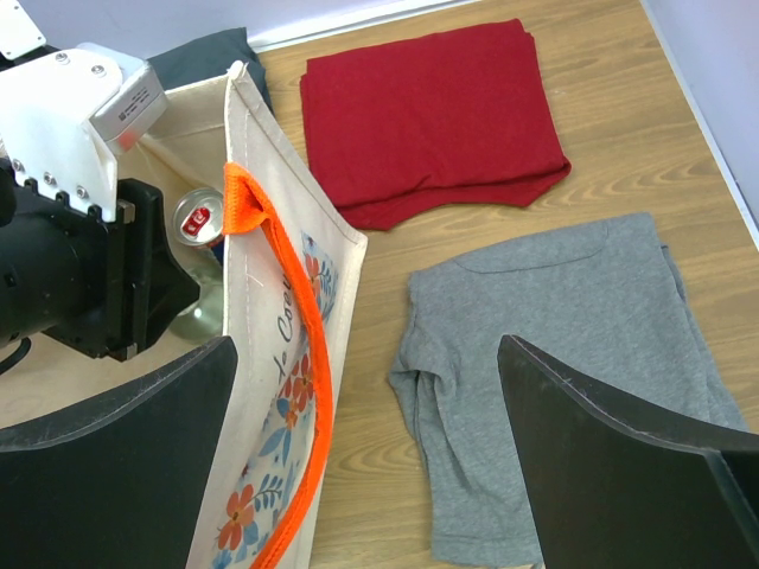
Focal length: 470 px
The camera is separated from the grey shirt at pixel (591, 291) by 0.412 m.
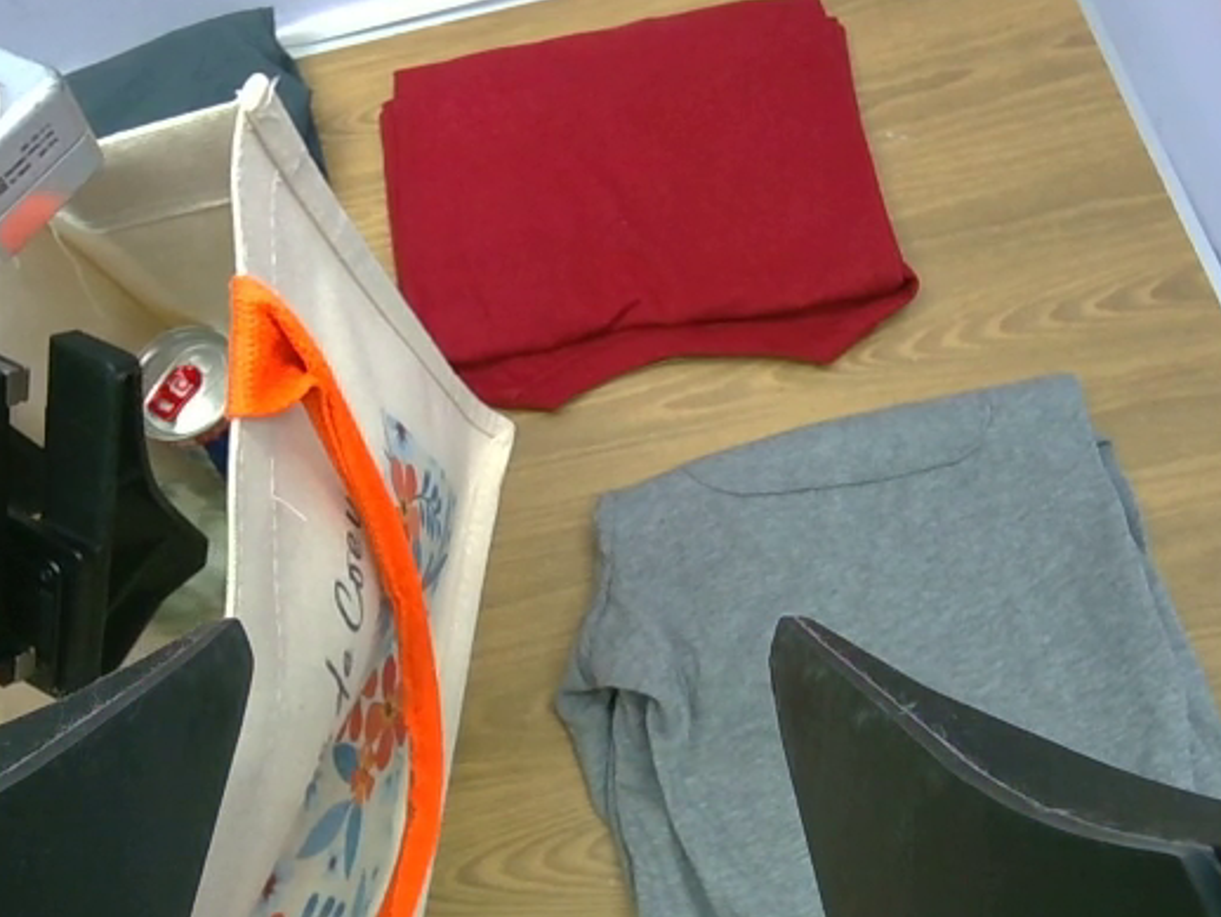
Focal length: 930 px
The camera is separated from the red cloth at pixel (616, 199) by 0.515 m.
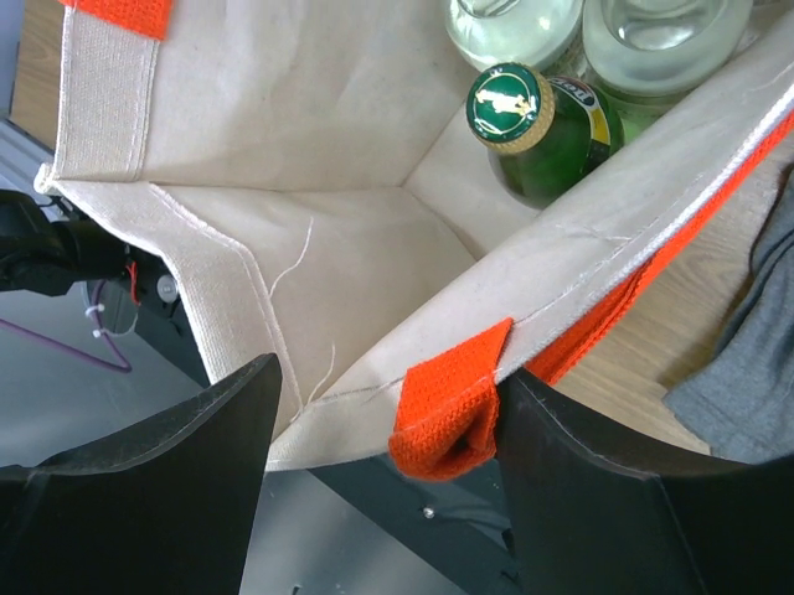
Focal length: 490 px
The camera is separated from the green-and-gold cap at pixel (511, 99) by 0.158 m.
